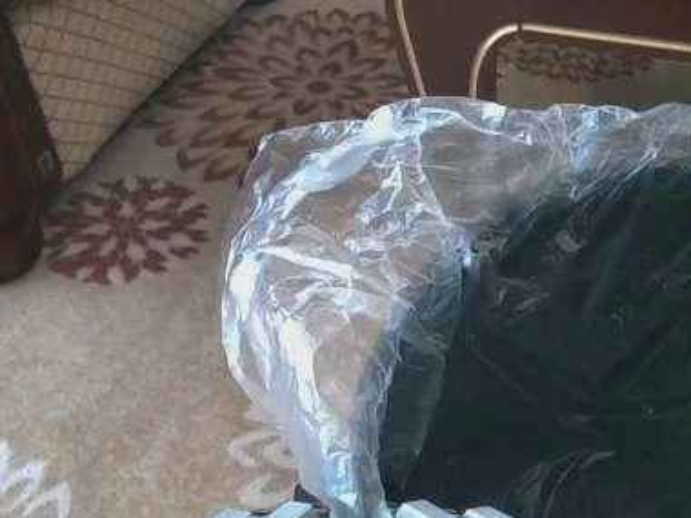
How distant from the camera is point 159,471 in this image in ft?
2.176

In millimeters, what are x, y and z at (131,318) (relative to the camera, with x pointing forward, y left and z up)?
(812, 246, -69)

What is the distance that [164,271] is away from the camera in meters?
0.874

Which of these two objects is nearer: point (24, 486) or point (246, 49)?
point (24, 486)

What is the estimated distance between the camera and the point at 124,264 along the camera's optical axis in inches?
34.71

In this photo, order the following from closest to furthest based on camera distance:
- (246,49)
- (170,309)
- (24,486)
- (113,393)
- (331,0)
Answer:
(24,486) → (113,393) → (170,309) → (246,49) → (331,0)

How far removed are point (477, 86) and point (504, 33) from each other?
0.197ft

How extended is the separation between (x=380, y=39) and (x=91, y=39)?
22.74 inches

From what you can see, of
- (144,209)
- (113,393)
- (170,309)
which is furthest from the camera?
(144,209)

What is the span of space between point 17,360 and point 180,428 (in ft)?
0.698

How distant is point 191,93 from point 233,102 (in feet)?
0.253

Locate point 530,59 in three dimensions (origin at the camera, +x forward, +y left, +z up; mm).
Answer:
(1266, -311, 335)

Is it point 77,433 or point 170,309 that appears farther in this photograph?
point 170,309

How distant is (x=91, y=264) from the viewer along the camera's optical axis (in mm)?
880

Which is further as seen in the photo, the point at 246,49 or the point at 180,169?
the point at 246,49

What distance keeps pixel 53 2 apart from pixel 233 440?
1.764ft

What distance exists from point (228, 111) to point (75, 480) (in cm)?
66.8

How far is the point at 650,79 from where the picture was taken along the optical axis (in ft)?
4.024

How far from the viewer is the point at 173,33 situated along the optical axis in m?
1.107

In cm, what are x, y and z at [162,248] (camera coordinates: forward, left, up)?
(90.7, 23.2, 1.3)

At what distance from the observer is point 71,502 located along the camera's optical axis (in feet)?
2.084

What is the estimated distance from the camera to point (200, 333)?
31.39 inches

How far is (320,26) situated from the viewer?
136.7cm
